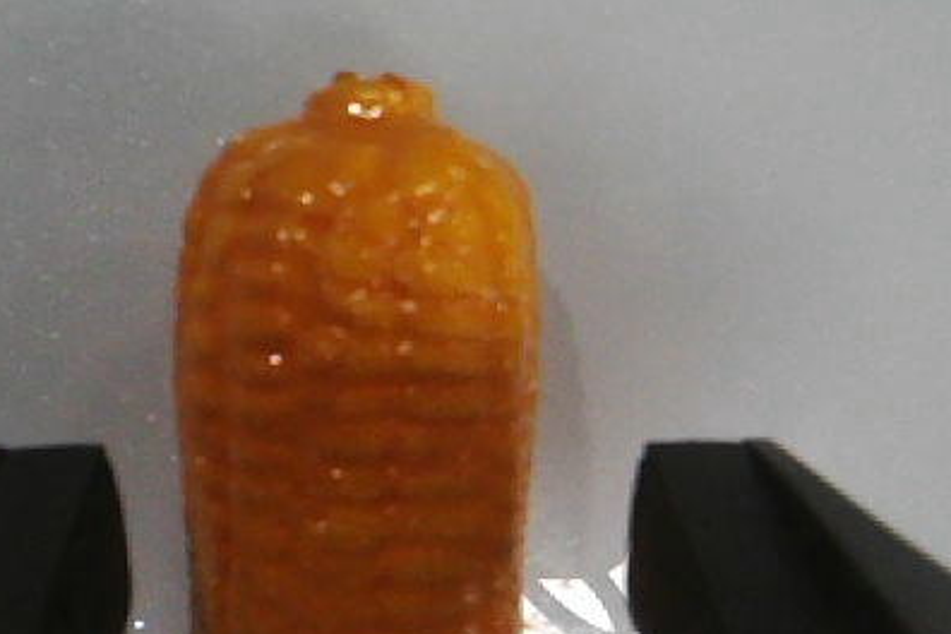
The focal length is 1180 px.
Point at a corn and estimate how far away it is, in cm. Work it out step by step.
Location: (361, 464)
Edges: (181, 446), (534, 446)
Apparent size = 534 - 181 = 353 px
Physical size ≈ 3.9 cm
Distance from the camera = focal length * physical size / apparent size = 1180 * 3.9 / 353 = 13.0 cm
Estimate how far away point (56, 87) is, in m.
0.166
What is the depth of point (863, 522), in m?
0.094
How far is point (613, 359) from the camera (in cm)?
16.7
